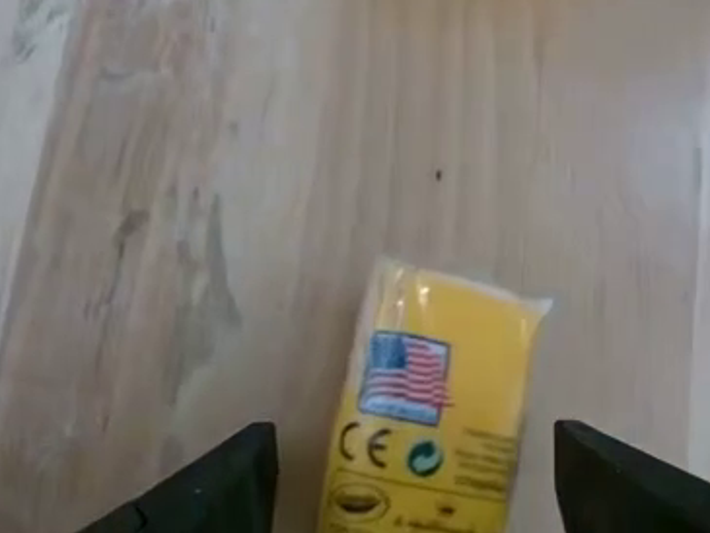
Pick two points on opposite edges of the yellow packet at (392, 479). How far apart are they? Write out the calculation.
Physical size ≈ 3.1 cm
Edge pixels: (326, 465), (510, 504)
Apparent size = √((510 − 326)² + (504 − 465)²) = 188 px
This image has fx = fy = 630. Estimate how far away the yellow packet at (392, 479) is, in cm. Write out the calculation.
Distance = focal length × physical size ÷ apparent size = 630 × 3.1 ÷ 188 = 10.4 cm
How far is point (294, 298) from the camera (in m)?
0.130
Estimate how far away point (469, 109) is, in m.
0.144
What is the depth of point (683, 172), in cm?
15.9
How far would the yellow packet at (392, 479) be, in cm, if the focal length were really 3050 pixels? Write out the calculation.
Distance = focal length × physical size ÷ apparent size = 3050 × 3.1 ÷ 188 = 50.3 cm
